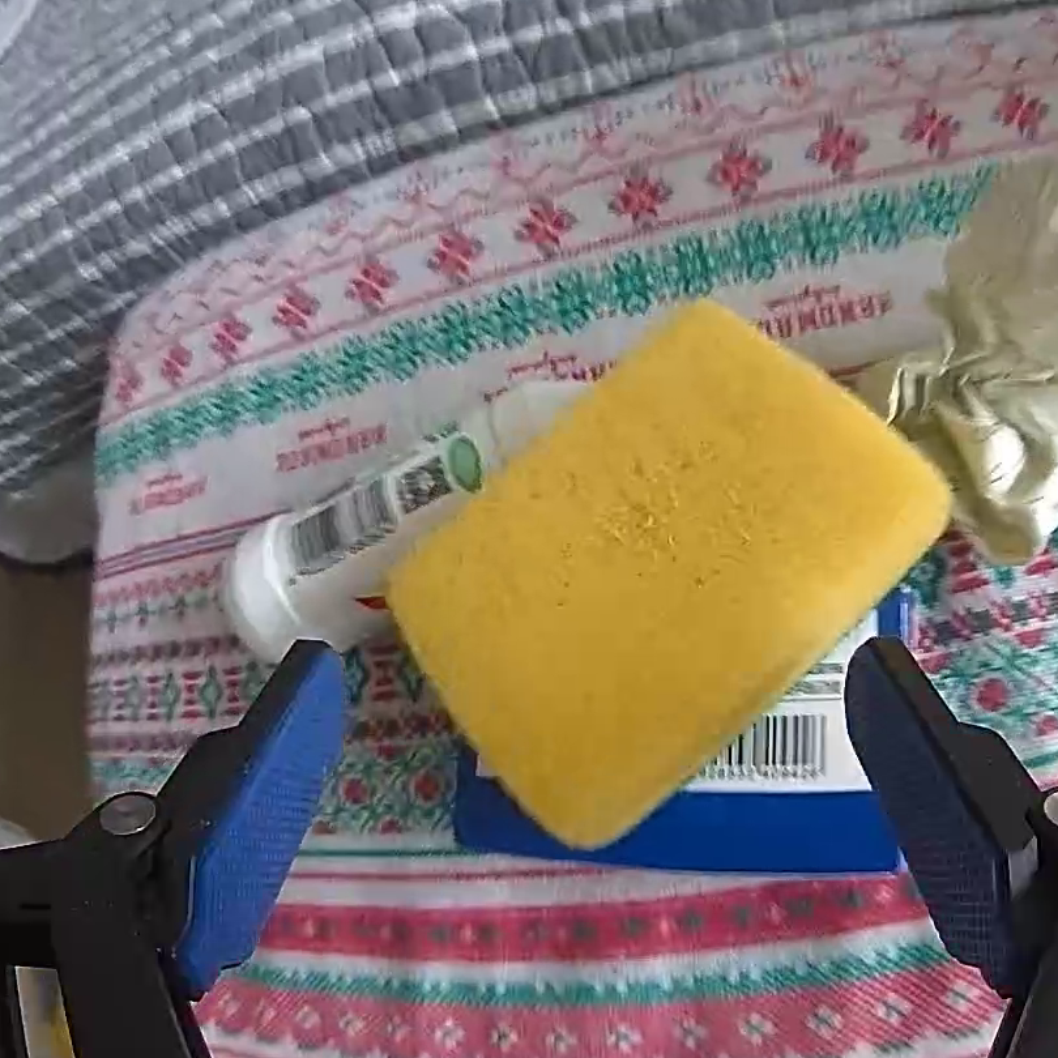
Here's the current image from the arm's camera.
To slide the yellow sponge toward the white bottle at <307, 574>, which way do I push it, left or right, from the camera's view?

left

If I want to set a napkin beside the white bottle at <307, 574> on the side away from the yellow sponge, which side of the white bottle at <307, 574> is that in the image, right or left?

left

